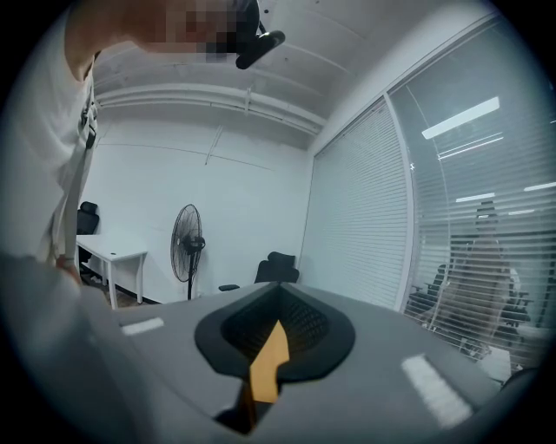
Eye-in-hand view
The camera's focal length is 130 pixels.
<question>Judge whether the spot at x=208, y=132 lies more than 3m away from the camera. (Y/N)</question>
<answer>N</answer>
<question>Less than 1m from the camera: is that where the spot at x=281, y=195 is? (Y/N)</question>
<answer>N</answer>
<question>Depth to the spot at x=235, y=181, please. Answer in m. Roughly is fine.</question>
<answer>~1.6m</answer>
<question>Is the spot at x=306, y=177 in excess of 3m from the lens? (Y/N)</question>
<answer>N</answer>
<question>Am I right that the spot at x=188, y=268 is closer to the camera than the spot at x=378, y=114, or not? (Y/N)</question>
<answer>N</answer>
